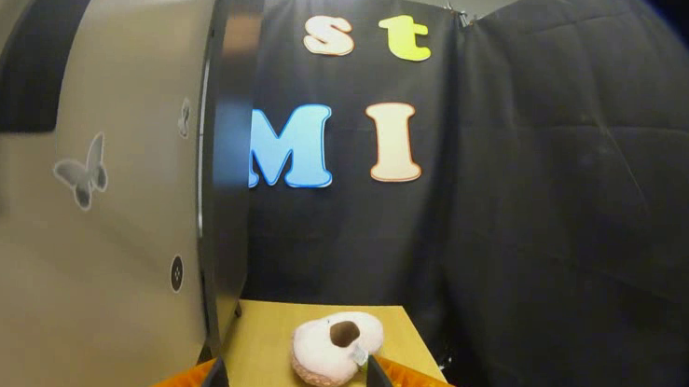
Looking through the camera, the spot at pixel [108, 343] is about 11.5 centimeters away.
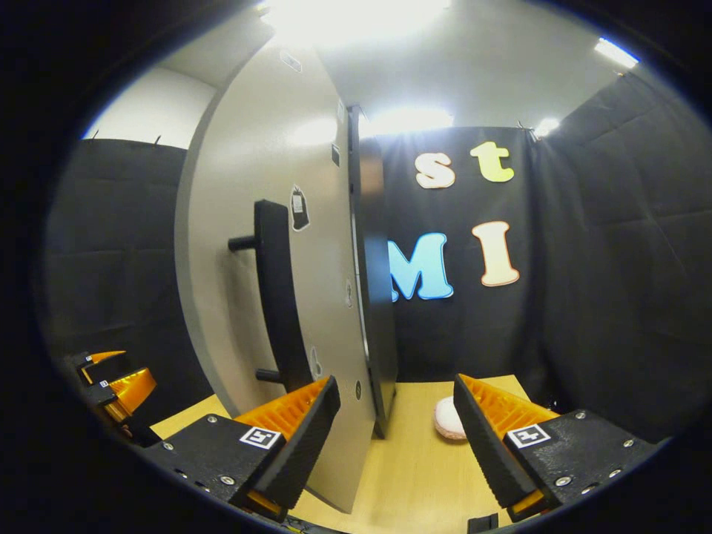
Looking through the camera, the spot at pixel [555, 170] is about 64.4 centimeters away.
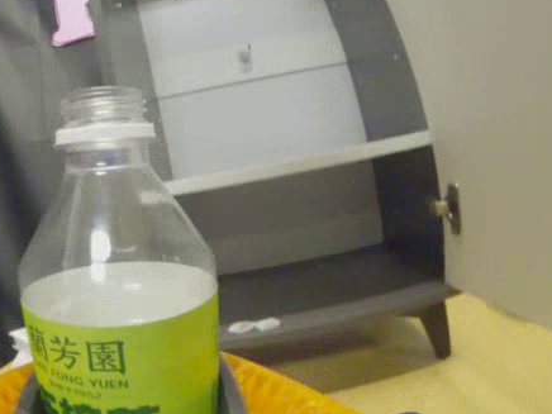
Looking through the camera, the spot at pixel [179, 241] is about 11.1 centimeters away.
